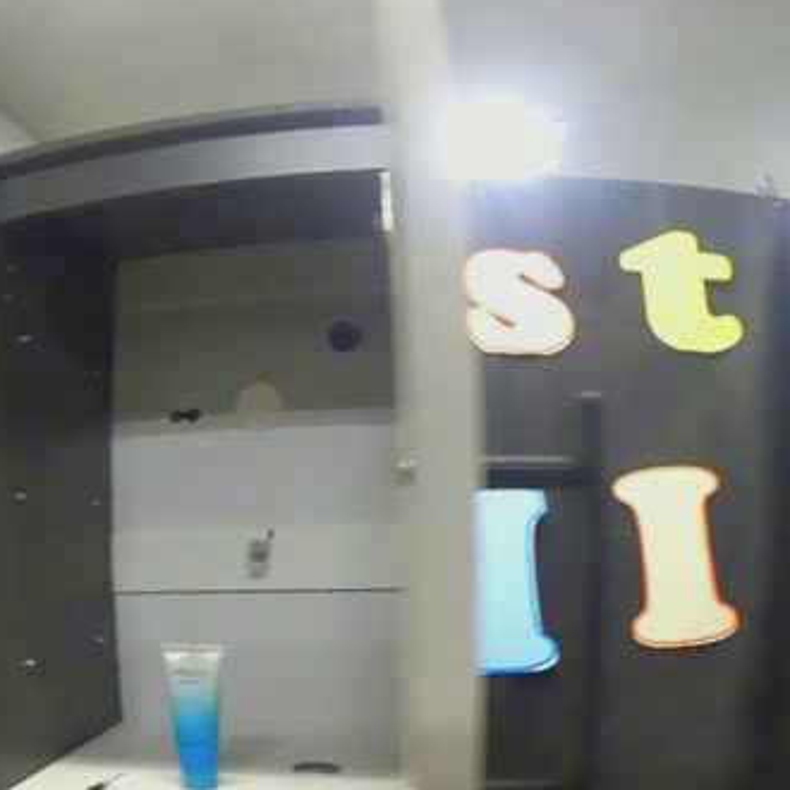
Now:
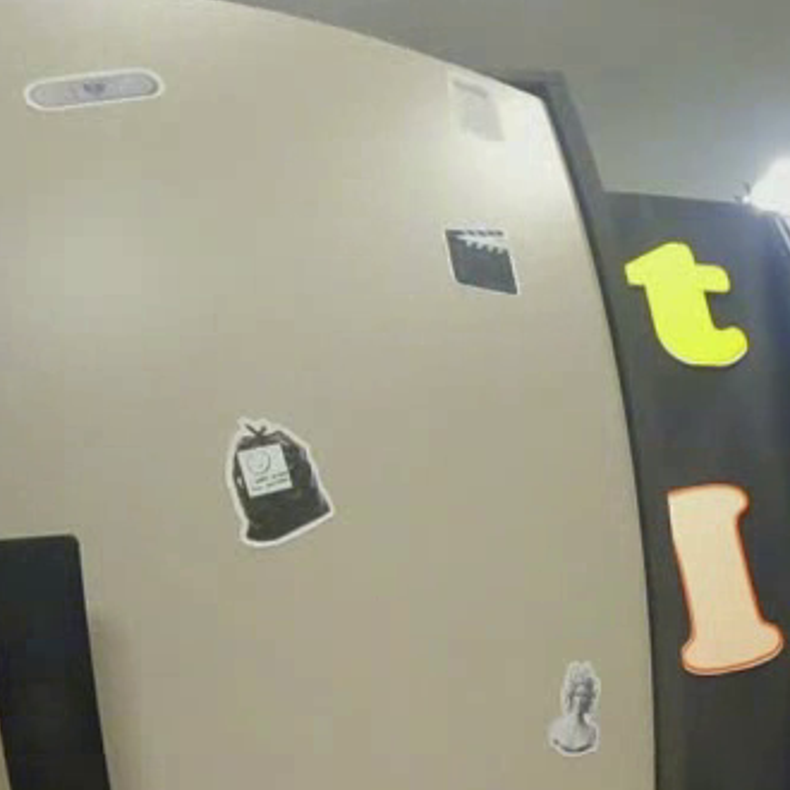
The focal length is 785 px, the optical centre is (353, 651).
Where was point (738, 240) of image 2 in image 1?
[749, 230]
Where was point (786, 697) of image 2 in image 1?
[738, 679]
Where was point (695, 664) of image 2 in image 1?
[645, 636]
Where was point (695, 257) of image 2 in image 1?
[699, 245]
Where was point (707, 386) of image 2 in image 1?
[695, 371]
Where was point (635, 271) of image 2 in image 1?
[632, 258]
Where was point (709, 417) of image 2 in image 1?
[694, 401]
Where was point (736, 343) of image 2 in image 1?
[730, 330]
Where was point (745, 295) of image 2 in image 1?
[747, 284]
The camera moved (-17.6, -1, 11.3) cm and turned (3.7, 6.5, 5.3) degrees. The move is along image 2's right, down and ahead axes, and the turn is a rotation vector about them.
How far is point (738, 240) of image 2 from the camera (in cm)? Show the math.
In image 1: (749, 230)
Lens distortion: too large to triangulate
Estimated depth ≈ 106.0 cm
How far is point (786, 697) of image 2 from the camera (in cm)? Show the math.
In image 1: (738, 679)
Lens distortion: too large to triangulate
Estimated depth ≈ 103.8 cm
